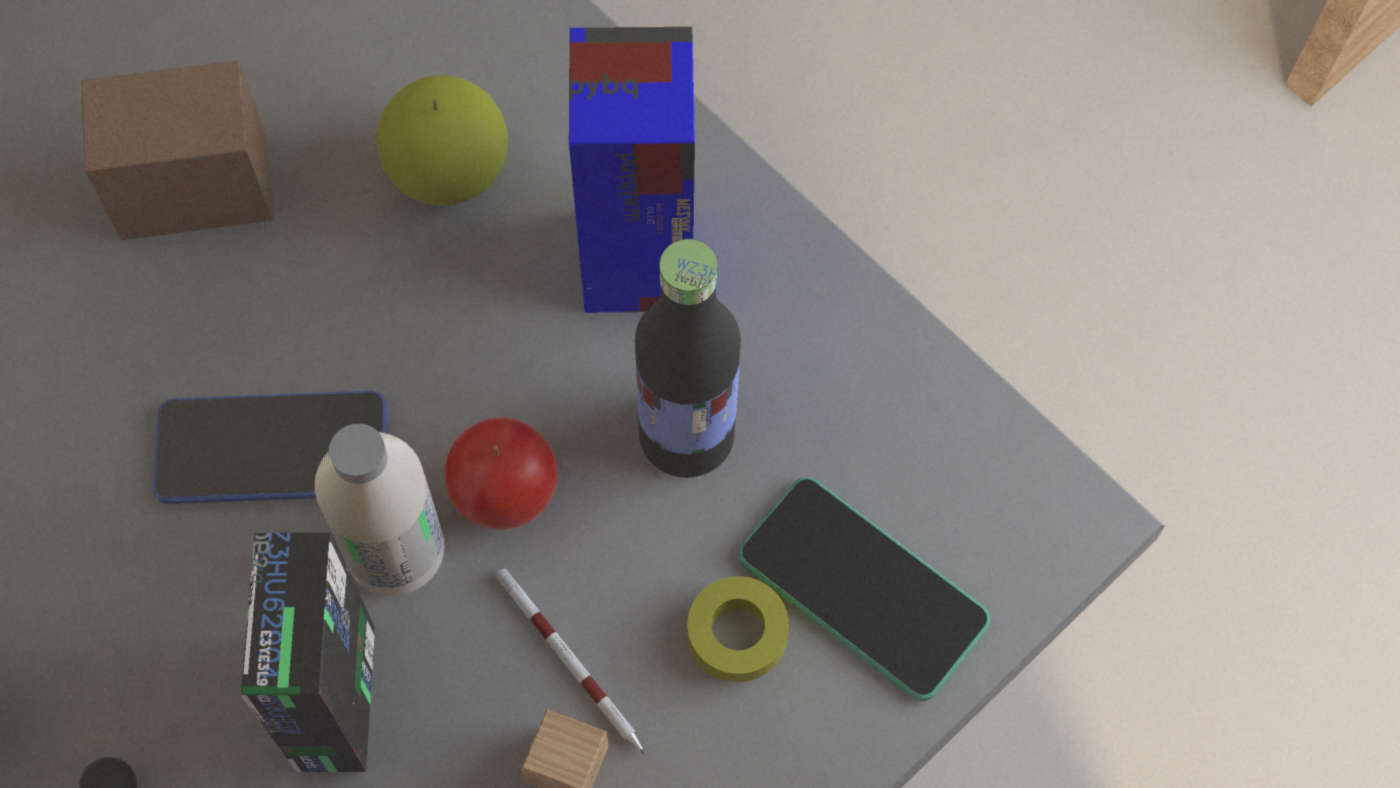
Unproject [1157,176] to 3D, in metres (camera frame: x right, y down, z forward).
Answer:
(0.502, -0.239, 2.269)

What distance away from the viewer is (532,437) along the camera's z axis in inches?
48.54

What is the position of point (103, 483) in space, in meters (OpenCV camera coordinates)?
(-0.368, 0.055, 1.276)

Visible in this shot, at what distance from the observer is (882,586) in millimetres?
1246

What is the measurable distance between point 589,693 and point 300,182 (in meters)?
0.399

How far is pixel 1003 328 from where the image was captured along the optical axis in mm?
2193

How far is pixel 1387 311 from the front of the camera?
2206 mm

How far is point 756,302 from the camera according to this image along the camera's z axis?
133.0cm

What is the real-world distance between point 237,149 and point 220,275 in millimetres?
103

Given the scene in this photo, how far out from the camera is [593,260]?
1.258 meters

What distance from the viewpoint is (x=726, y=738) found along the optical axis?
3.990 feet

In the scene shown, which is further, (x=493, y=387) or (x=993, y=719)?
(x=993, y=719)

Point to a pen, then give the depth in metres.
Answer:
(569, 658), 1.226 metres

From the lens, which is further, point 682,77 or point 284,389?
point 284,389

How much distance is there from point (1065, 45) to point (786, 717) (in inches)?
51.54

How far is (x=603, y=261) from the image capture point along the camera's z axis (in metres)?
1.260

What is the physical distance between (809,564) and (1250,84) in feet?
4.205

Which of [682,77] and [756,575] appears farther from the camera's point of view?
[756,575]
